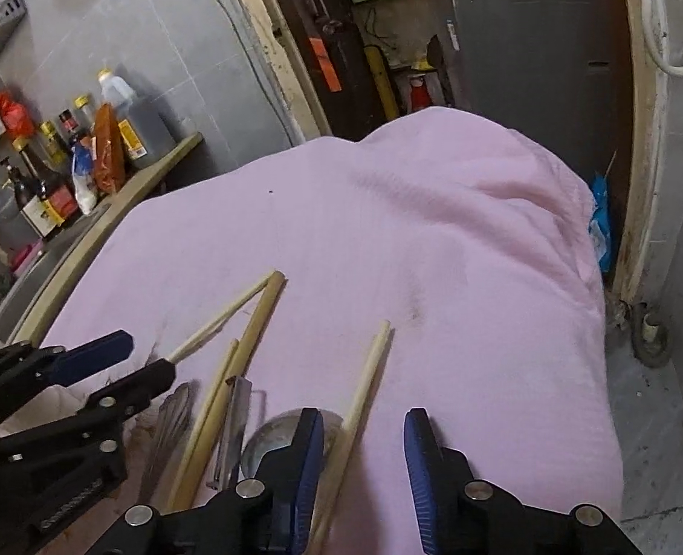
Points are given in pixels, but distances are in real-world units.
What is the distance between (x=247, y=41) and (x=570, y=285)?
0.690 metres

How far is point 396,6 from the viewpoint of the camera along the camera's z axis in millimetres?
1457

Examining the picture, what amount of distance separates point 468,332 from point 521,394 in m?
0.035

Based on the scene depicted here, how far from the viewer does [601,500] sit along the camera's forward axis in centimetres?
8.2

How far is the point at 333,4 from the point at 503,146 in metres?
1.341

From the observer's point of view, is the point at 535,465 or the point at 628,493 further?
the point at 628,493

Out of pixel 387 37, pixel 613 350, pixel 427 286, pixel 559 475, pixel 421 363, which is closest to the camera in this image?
pixel 559 475

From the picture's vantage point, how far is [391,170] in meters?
0.240

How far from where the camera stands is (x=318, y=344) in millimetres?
172

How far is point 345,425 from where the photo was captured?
133 millimetres

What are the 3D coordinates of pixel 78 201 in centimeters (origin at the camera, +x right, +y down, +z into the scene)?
(-57.1, -18.5, 65.1)

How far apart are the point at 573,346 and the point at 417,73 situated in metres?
1.727

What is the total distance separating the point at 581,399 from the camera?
0.109 m

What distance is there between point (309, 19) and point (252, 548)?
1459 millimetres

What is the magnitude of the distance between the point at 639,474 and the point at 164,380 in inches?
36.60

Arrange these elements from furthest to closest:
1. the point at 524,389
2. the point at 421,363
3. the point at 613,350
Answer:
the point at 613,350 → the point at 421,363 → the point at 524,389

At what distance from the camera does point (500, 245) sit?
168mm

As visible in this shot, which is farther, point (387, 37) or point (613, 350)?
point (387, 37)

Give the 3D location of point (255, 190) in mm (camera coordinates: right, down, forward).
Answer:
(-75, -77, 315)

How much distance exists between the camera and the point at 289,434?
0.438ft

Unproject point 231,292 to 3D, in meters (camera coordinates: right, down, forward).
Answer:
(-0.069, 0.008, 0.227)

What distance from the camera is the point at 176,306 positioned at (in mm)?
241

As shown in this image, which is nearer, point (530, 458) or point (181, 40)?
point (530, 458)
